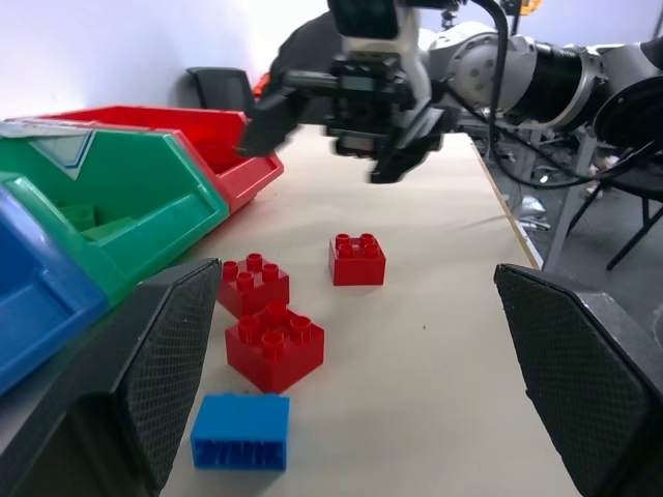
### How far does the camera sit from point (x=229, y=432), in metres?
0.136 m.

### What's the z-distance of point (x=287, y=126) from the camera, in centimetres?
26.0 cm.

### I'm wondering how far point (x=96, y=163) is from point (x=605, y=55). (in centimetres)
39.4 cm.

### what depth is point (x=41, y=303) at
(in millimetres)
161 mm.

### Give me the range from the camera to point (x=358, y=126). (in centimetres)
25.8 cm.

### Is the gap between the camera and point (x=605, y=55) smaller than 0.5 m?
Yes.

